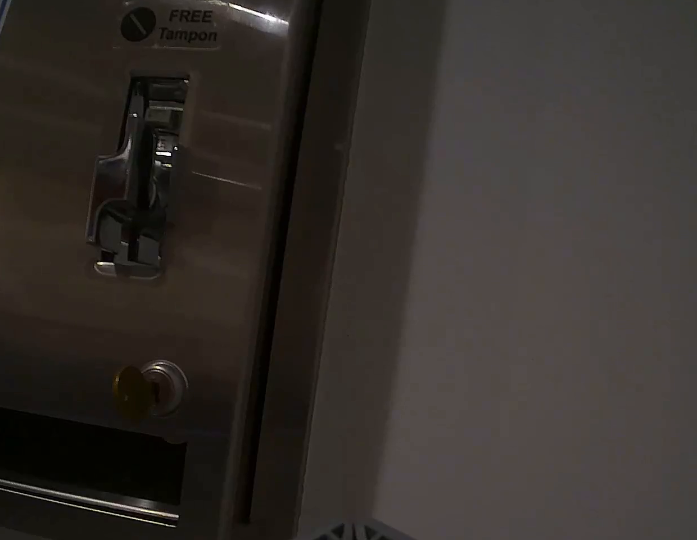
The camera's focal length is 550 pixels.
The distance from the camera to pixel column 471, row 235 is 270 mm.
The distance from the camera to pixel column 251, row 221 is 227 mm.
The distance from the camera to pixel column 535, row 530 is 244 mm.
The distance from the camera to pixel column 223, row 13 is 240 mm.
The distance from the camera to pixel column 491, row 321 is 262 mm.
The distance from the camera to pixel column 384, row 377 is 262 mm.
